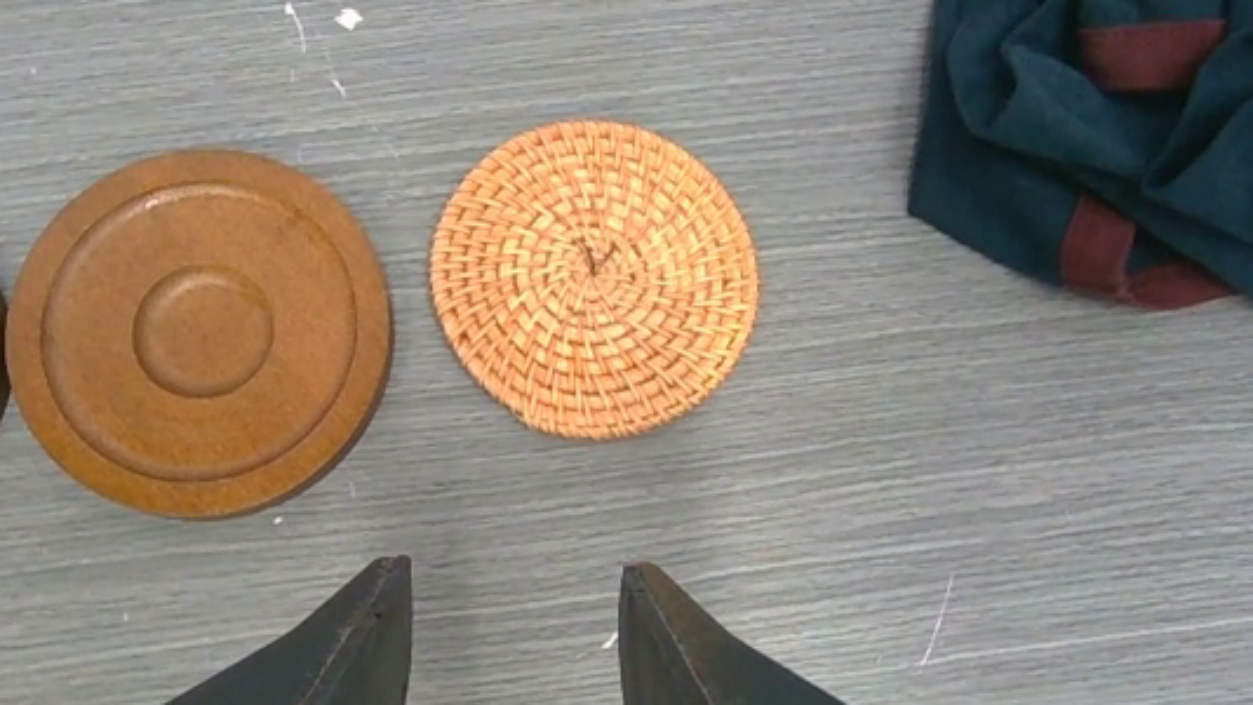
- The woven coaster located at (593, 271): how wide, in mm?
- 98 millimeters
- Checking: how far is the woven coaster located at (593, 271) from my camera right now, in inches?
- 10.8 inches
